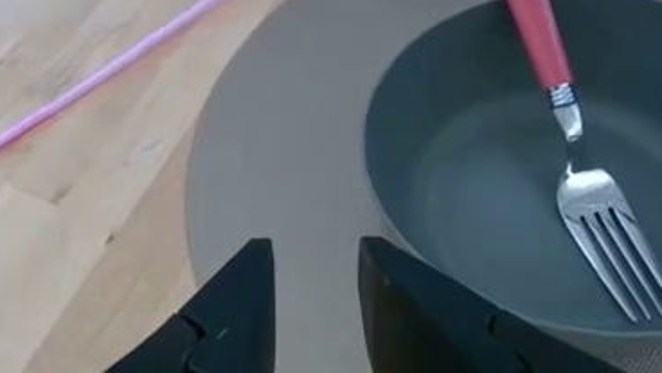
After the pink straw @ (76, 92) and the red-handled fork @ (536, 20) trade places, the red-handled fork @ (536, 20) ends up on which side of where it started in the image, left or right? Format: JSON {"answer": "left"}
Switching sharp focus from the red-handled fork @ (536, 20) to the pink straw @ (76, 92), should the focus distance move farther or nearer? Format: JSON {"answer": "farther"}
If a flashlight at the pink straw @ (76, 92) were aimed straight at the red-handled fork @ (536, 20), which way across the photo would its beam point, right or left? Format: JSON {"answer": "right"}
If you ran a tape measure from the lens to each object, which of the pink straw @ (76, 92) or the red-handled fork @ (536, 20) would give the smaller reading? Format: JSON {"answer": "the red-handled fork"}
